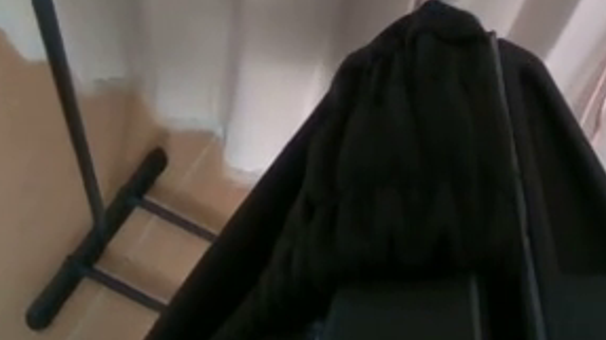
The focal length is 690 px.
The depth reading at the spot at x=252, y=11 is 1.1 m.
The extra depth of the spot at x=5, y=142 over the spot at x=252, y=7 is 0.5 m.
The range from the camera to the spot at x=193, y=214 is 1.5 m.
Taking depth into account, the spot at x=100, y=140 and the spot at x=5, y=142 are 0.2 m apart.
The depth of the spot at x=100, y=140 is 1.5 m.
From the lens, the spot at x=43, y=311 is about 1.3 m away.
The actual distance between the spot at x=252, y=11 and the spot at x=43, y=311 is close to 0.7 m.
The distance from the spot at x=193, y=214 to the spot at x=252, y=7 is 0.6 m.
